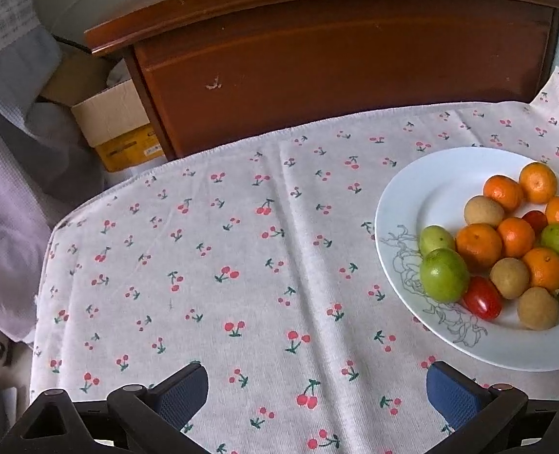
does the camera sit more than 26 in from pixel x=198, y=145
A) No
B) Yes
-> A
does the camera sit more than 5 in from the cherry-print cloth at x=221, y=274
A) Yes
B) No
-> A
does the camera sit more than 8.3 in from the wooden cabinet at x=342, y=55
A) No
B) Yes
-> B
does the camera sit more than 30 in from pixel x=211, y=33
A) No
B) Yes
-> A
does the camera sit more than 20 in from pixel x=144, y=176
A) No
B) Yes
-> A
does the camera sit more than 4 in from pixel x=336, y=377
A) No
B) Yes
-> B
